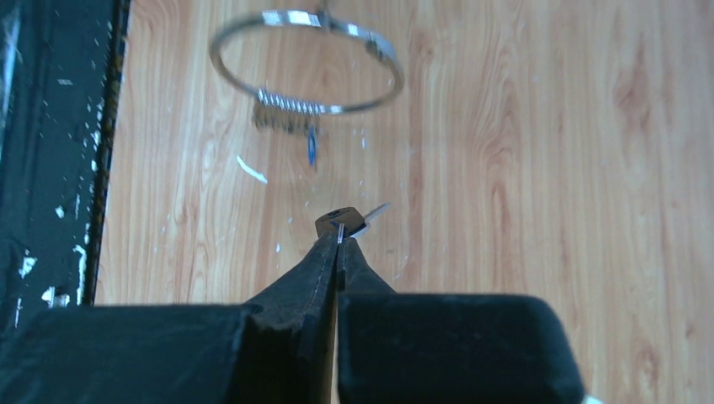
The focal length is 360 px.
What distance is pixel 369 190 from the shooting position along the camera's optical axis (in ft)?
1.121

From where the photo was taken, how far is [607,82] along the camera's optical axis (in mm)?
432

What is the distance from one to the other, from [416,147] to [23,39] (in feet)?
1.112

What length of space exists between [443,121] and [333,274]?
0.301 m

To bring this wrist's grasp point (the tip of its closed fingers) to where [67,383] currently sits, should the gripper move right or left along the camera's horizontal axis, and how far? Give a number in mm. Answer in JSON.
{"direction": "left", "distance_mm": 18}

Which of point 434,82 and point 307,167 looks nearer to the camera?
point 307,167

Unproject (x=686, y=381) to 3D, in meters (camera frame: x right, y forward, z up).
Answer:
(0.380, 0.410, -0.207)

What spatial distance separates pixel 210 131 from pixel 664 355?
0.541 meters

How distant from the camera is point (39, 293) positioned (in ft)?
0.880

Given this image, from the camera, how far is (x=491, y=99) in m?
0.388

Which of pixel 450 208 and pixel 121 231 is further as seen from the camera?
pixel 450 208

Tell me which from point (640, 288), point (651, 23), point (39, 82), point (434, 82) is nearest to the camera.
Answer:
point (39, 82)

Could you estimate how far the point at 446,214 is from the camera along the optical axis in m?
0.359

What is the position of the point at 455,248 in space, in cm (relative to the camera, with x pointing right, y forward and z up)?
(10.1, 35.7, -4.8)

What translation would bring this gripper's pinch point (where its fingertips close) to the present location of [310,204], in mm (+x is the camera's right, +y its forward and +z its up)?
(-33, 177, 14)

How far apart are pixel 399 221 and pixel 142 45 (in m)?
0.275

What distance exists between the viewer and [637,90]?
44.3cm

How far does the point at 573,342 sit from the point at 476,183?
19.8 centimetres

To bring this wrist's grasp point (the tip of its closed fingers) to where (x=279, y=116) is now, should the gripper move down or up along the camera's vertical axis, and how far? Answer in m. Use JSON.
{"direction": "up", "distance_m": 0.094}

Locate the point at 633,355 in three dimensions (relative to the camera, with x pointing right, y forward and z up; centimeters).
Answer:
(31.1, 39.7, -17.3)

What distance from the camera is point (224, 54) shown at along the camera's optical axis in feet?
1.060

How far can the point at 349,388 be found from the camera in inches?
1.16

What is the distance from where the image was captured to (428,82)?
0.371 metres

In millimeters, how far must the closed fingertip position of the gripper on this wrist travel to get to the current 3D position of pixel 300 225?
178

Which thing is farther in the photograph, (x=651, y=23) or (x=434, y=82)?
(x=651, y=23)

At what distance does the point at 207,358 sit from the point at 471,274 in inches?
14.05

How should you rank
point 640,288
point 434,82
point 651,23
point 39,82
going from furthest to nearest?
point 651,23
point 640,288
point 434,82
point 39,82
